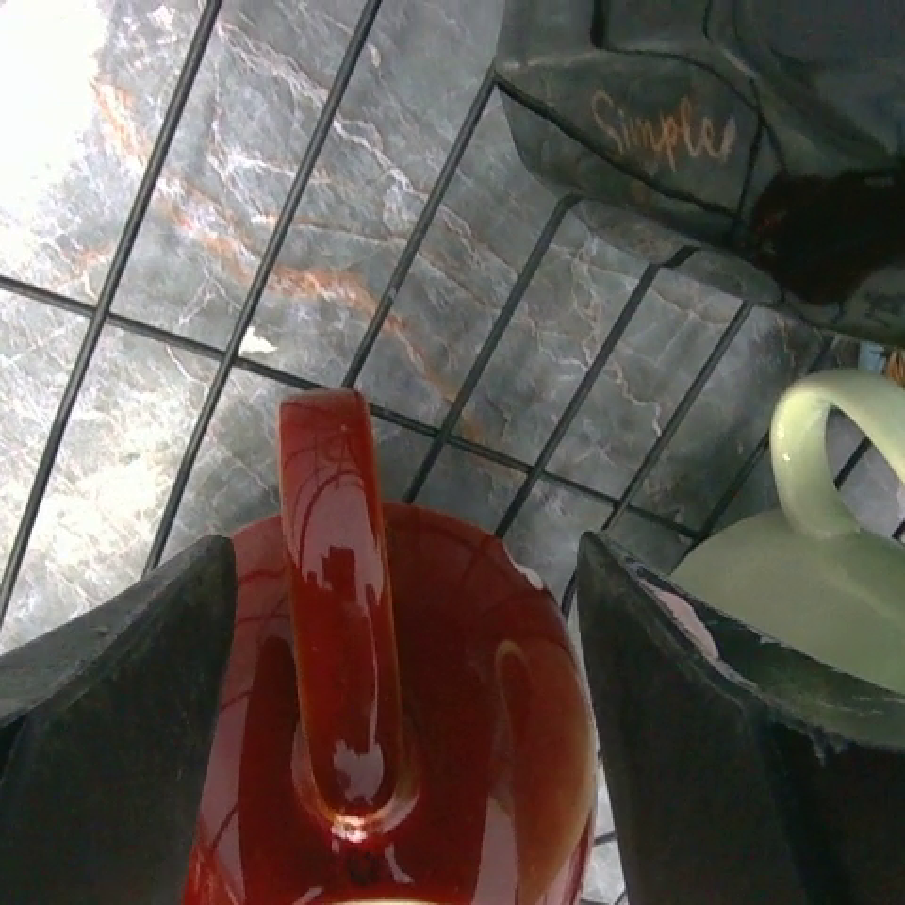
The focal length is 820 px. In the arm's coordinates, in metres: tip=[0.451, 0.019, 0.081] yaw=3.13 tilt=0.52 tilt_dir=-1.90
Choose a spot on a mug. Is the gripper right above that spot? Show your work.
Mug: pixel (402, 764)
Going straight down, the gripper lands at: (359, 430)
Offset right in the picture ≈ -0.006 m (measured in the arm's xy plane; from this camera angle, the point appears right of the landing spot)
Offset up in the picture ≈ -0.020 m
Picture right, in the arm's axes = (cos(yaw), sin(yaw)) = (cos(3.13), sin(3.13)) = (-1.000, 0.012)
Picture up, in the arm's axes = (-sin(yaw), cos(yaw)) = (-0.012, -1.000)
Move = offset right × picture right + offset up × picture up = -0.006 × (-1.000, 0.012) + (-0.020) × (-0.012, -1.000) = (0.006, 0.020) m
New position = tip + move = (0.451, 0.019) + (0.006, 0.020) = (0.457, 0.039) m
Distance to move = √(0.006² + 0.020²) = 0.021 m
Lined up (within 0.02 m)? 0.021 ≥ 0.02, so no
